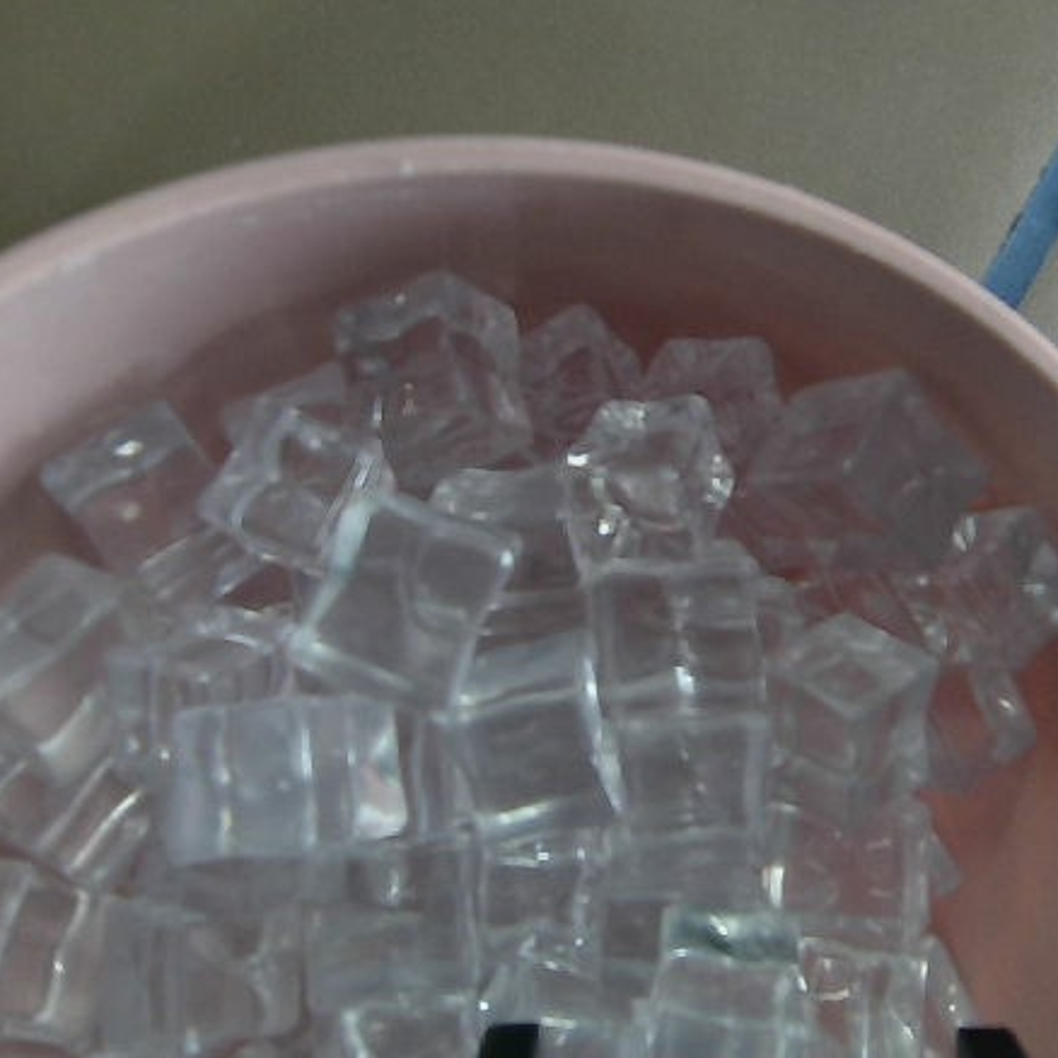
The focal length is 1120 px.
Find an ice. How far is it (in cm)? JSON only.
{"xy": [276, 779], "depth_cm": 14.6}
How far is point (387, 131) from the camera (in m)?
0.204
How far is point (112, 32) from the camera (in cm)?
19.2
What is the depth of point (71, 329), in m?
0.125
